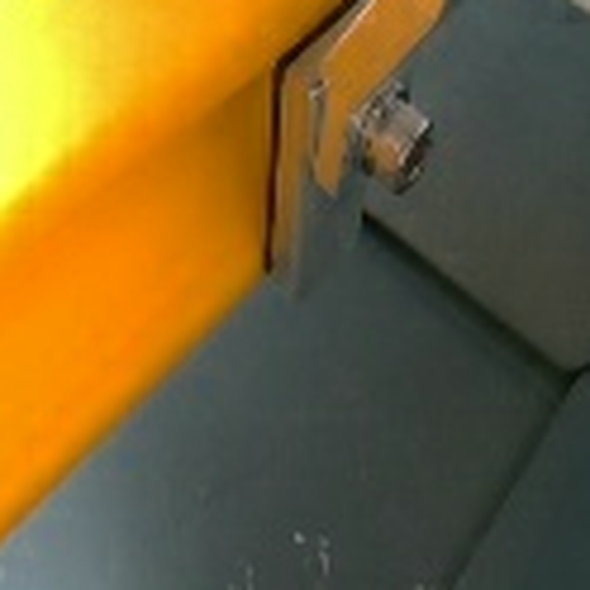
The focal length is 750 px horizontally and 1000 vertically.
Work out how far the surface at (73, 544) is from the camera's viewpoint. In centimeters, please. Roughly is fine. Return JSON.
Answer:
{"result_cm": 25}
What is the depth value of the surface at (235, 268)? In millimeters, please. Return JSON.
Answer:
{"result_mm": 142}
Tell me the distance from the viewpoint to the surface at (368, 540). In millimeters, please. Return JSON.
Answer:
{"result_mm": 261}
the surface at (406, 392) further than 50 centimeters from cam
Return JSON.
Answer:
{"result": false}
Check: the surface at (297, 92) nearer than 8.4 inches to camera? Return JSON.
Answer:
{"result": true}
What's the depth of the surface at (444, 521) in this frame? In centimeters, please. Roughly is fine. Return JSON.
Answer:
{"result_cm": 27}
